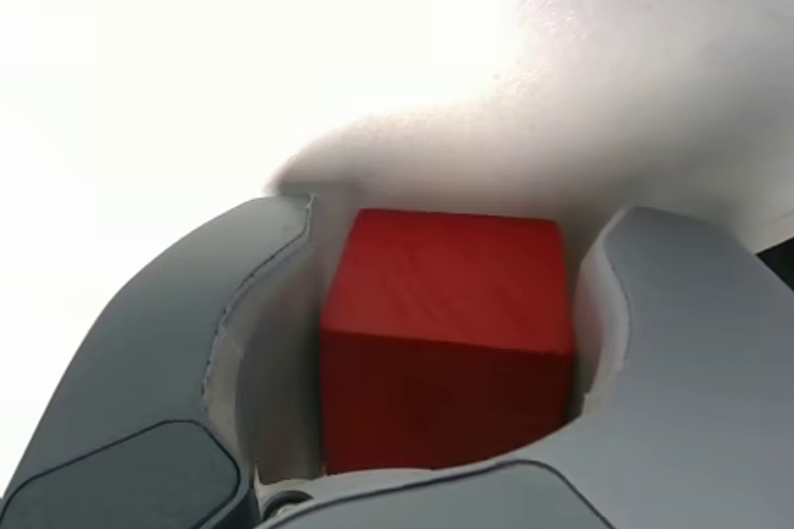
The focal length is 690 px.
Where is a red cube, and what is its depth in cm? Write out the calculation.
Pixel: (446, 326)
Endpoints: (320, 343), (571, 330)
Apparent size = √((571 - 320)² + (343 - 330)²) = 251 px
Real size ≈ 3.8 cm
Distance from the camera = focal length · real size / apparent size = 690 · 3.8 / 251 = 10.4 cm
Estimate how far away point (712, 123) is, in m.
0.12
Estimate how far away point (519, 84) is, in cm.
11.9
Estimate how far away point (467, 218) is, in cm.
13.3
